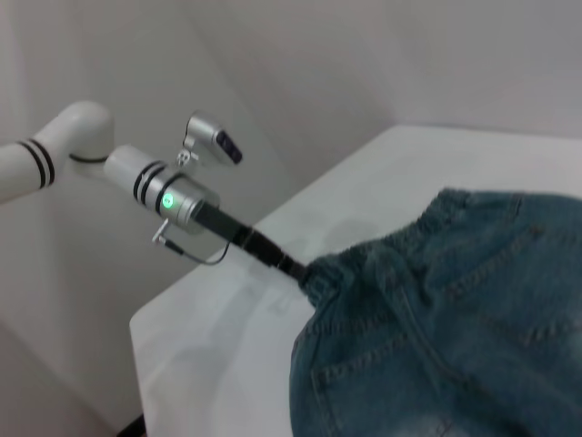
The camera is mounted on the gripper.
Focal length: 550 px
Q1. Which one is more in the foreground, the point at (417, 100) or the point at (59, 361)?
A1. the point at (417, 100)

Q2. distance from camera to the point at (416, 79)? A rough figure will do.
A2. approx. 0.83 m

Q3. Can you tell me whether the point at (85, 76) or the point at (430, 214) is closer to the camera?
A3. the point at (430, 214)

Q4. what depth is the point at (170, 370) at
A rough figure will do.
A4. approx. 0.71 m

Q5. Let me know the depth of the point at (65, 21). A rough figure will do.
A5. approx. 1.29 m

